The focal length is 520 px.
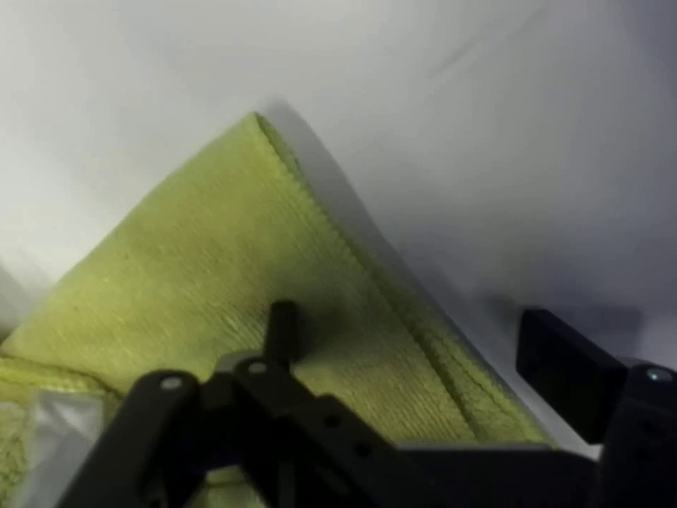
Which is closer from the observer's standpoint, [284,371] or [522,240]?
[284,371]

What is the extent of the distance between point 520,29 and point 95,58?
0.12 meters

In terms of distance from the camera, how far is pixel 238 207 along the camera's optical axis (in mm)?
150

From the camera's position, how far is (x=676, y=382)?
0.12 metres

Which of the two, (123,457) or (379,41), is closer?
(123,457)

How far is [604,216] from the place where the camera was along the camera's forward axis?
5.93 inches

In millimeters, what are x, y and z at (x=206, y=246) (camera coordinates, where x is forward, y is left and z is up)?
(154, 40, 2)

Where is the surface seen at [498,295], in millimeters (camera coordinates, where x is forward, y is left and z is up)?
(159, -48, -13)

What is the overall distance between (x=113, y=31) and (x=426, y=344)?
128mm

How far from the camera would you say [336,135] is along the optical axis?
148 mm

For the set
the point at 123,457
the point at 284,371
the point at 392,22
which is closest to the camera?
the point at 123,457

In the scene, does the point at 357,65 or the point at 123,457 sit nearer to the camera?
the point at 123,457

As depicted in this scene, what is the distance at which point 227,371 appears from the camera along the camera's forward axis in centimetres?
12.9

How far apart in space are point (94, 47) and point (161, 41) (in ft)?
0.06

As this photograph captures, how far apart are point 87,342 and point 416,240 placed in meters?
0.11

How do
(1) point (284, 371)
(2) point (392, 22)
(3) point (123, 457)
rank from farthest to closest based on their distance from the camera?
(2) point (392, 22) > (1) point (284, 371) > (3) point (123, 457)

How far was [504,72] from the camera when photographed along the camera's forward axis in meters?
0.14

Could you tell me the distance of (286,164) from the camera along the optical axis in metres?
0.14

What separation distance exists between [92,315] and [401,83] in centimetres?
11.7

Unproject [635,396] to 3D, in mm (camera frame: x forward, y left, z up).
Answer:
(107, -59, -29)

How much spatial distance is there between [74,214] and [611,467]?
152 millimetres

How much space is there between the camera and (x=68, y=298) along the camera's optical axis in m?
0.16

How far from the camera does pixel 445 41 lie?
0.14 metres
